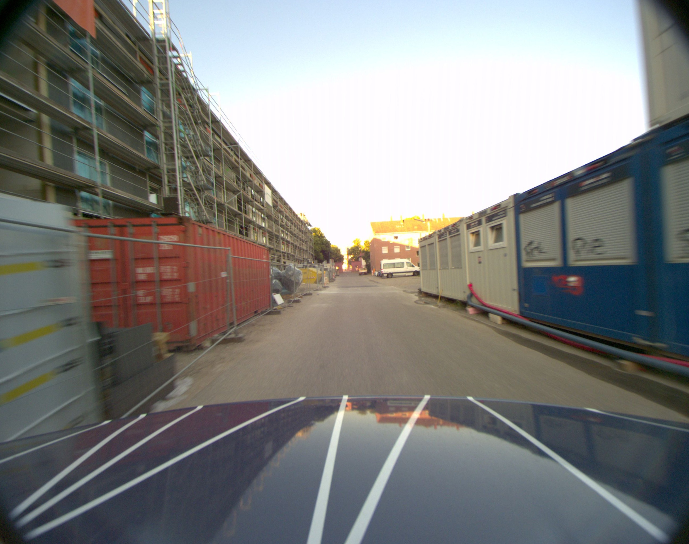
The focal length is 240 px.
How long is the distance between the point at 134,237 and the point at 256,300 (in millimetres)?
4555

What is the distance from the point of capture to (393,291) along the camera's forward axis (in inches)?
672

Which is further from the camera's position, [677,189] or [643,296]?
[643,296]

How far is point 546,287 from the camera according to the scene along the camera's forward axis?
4.80 metres

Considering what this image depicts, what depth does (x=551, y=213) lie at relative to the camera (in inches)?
182

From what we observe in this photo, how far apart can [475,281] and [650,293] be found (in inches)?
164

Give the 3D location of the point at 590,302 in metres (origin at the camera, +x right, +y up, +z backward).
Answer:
(3.98, -0.45, -3.94)

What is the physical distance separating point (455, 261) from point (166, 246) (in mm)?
8491

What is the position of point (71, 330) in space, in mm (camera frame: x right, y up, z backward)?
(-2269, -457, -2002)

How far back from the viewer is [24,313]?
1.77 meters

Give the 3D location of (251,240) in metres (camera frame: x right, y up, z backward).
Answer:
(-8.74, 3.18, -22.46)

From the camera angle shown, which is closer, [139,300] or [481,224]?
[139,300]

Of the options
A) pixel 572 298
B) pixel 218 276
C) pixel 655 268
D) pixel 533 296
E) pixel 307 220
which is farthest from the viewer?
pixel 307 220

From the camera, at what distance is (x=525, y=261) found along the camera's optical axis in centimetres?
532

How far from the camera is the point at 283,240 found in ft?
127

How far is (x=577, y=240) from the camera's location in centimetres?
410

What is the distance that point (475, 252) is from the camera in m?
7.34

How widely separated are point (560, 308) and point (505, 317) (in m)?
1.58

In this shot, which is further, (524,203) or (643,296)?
(524,203)

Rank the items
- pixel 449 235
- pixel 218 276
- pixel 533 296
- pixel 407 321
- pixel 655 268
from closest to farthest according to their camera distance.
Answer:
pixel 655 268
pixel 533 296
pixel 218 276
pixel 407 321
pixel 449 235

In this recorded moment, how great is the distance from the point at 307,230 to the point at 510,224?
51.7 metres

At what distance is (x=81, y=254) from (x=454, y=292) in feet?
30.7

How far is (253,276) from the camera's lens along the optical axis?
8.40 metres
